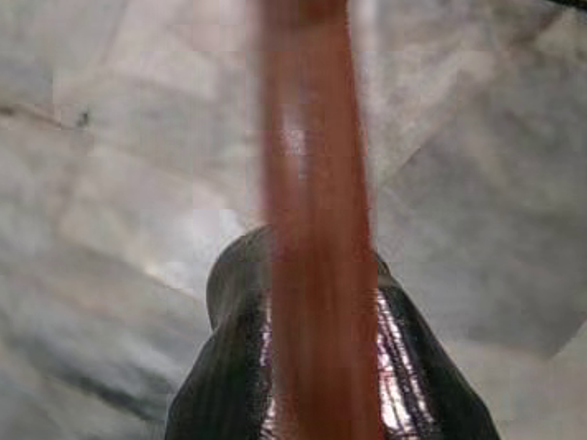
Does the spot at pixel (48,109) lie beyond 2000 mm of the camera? No.
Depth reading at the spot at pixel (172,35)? Approx. 994 mm.
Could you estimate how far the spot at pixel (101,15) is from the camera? Approx. 1003 mm.
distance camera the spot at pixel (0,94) Approx. 919 mm.
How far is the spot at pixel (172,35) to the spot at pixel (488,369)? Approx. 640 mm.
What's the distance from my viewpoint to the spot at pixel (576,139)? Approx. 965 mm.
